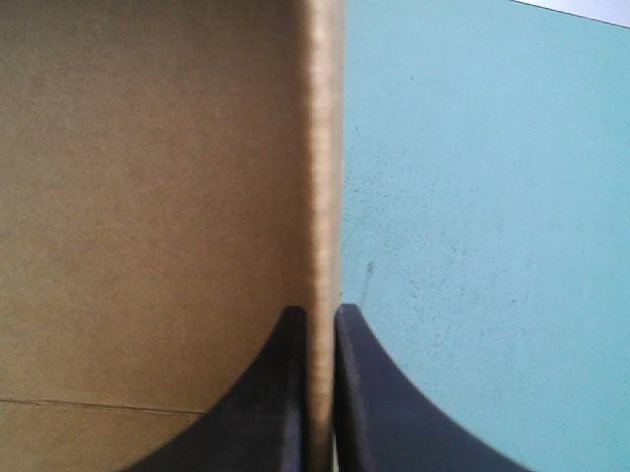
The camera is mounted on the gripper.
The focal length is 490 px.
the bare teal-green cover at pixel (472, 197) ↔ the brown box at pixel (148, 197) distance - 381 millimeters
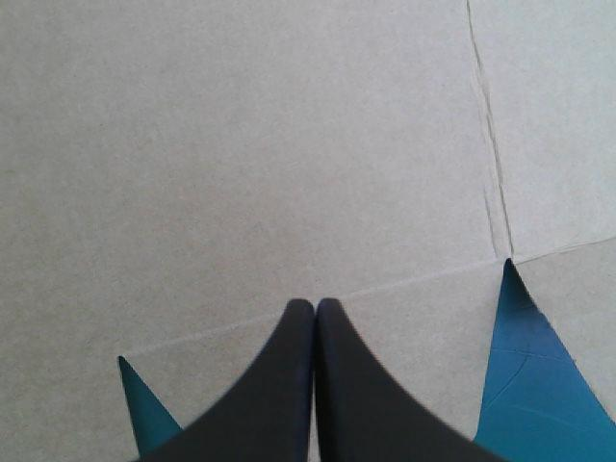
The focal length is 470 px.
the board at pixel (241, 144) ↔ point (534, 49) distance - 133 millimeters
